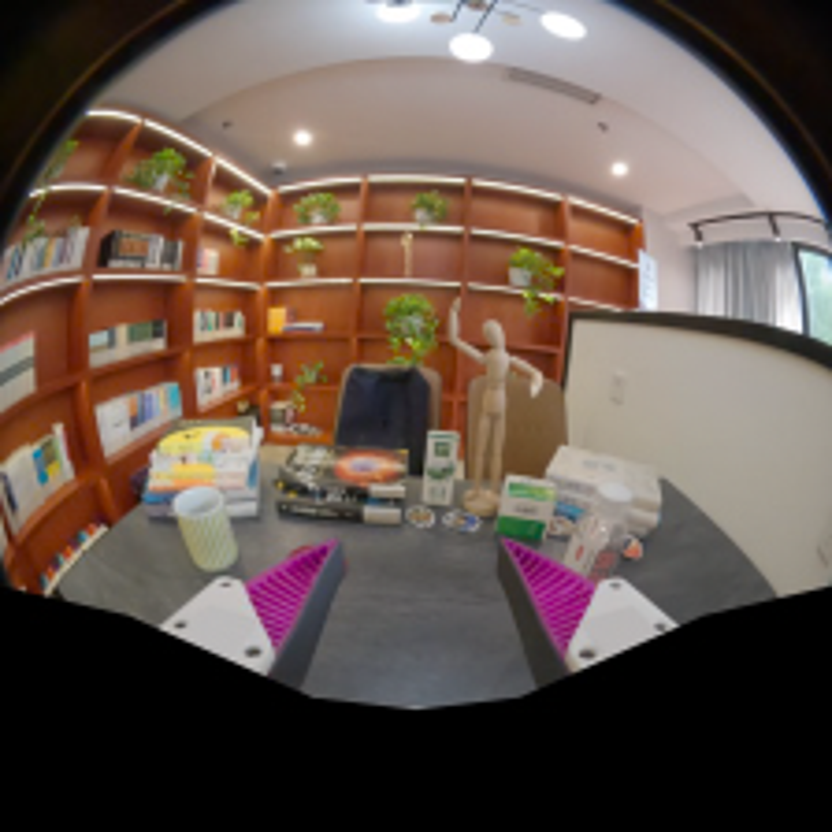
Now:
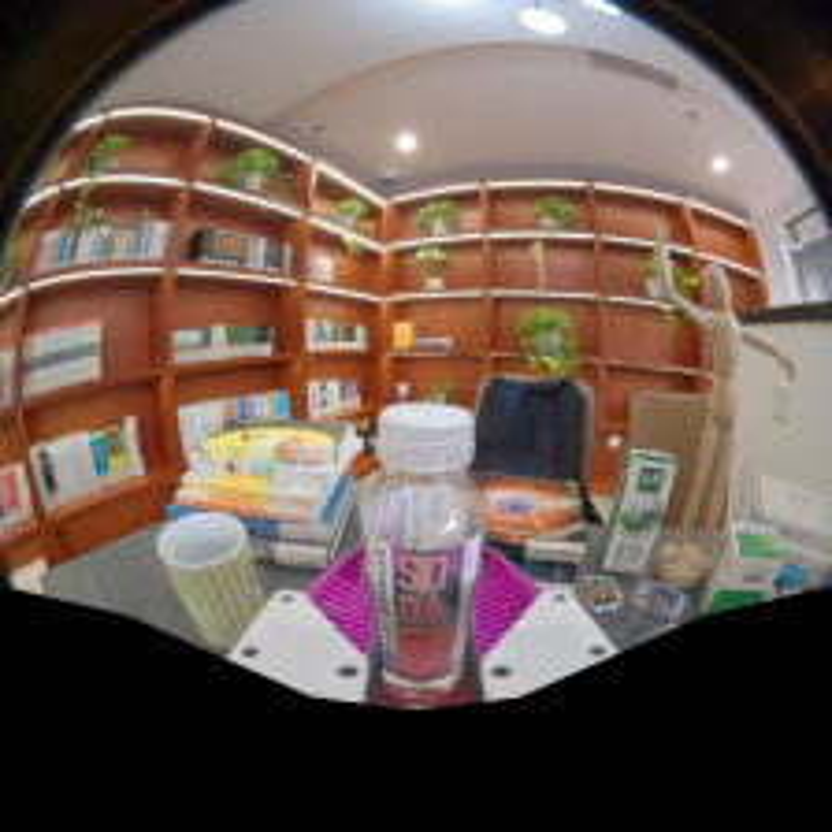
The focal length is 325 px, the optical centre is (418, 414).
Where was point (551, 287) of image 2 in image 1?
[417, 275]
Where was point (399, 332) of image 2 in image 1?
[273, 316]
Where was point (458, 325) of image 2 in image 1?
[328, 309]
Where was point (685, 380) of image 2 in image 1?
[543, 357]
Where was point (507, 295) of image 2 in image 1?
[374, 282]
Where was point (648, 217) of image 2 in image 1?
[523, 212]
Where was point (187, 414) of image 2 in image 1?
[102, 414]
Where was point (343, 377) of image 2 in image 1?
[224, 363]
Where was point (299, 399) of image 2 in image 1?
[188, 388]
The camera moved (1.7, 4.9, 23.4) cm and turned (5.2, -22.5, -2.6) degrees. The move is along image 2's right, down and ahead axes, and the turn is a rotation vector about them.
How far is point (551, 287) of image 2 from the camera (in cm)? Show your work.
Same point in image 1: (417, 275)
Lens distortion: too large to triangulate
Depth ≈ 198.2 cm
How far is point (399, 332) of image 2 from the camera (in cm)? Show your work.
Same point in image 1: (273, 316)
Lens distortion: too large to triangulate
Depth ≈ 241.1 cm
